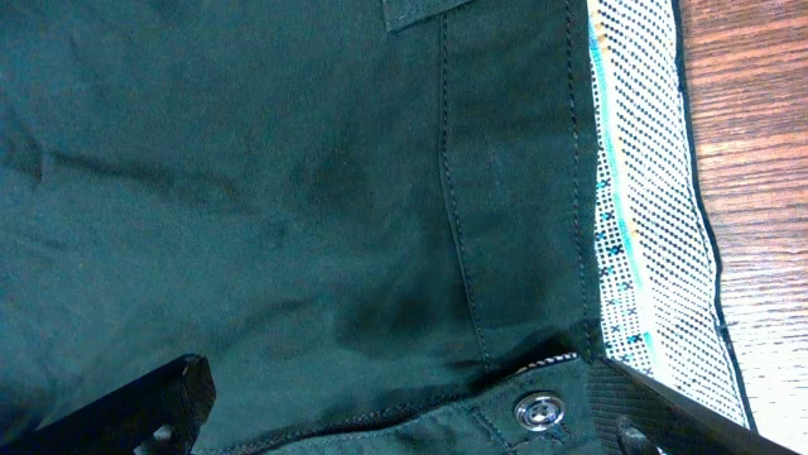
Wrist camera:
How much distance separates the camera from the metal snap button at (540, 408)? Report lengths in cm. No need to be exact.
13

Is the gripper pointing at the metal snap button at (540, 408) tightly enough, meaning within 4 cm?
No

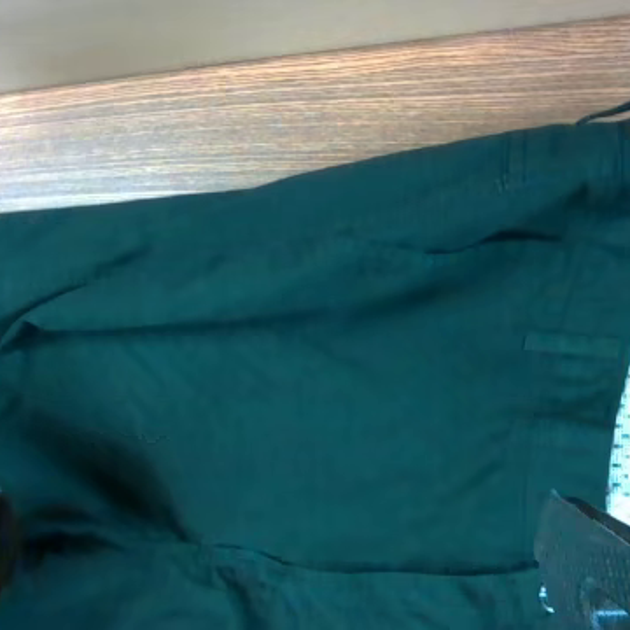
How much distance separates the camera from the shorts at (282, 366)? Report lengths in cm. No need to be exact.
35

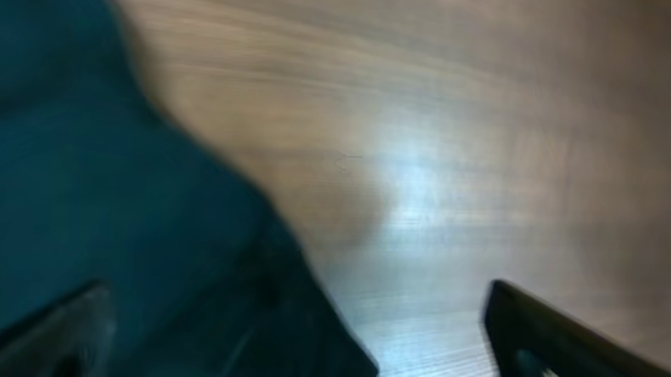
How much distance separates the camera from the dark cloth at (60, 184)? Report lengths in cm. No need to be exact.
22

